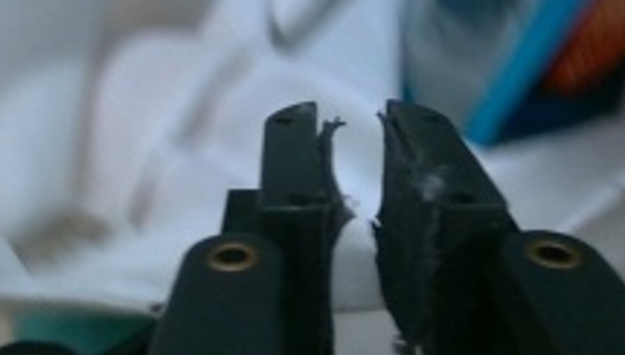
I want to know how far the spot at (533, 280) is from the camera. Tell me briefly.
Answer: Depth: 6.8 cm.
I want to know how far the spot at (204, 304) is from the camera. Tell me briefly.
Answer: Depth: 6.5 cm.
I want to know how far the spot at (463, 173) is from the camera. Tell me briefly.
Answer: Depth: 8.3 cm.
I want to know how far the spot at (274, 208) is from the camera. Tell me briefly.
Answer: Depth: 7.9 cm.
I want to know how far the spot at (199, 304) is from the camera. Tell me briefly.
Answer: Depth: 6.5 cm.
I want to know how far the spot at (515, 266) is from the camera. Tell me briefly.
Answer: Depth: 7.0 cm.
